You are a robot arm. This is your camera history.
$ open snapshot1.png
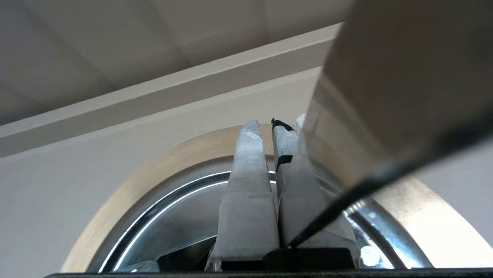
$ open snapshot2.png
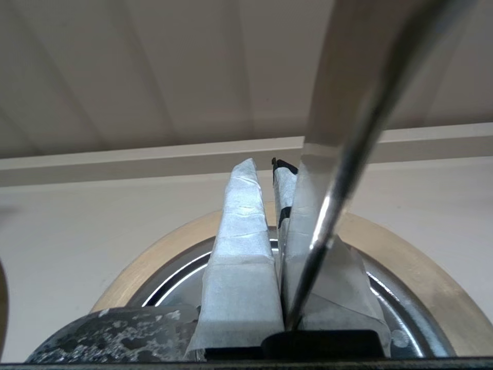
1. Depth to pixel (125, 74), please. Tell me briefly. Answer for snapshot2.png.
10.8 inches, roughly.
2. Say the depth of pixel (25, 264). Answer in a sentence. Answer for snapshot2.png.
Its depth is about 11.6 inches.
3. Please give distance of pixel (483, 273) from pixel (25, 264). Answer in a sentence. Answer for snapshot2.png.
I get 14.9 inches.
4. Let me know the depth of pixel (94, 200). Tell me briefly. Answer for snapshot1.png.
Maybe 8.4 inches.
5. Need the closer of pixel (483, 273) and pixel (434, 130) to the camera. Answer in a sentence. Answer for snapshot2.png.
Pixel (483, 273) is nearer.
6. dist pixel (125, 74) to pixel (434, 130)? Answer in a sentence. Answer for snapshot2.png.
It comes to 10.6 inches.
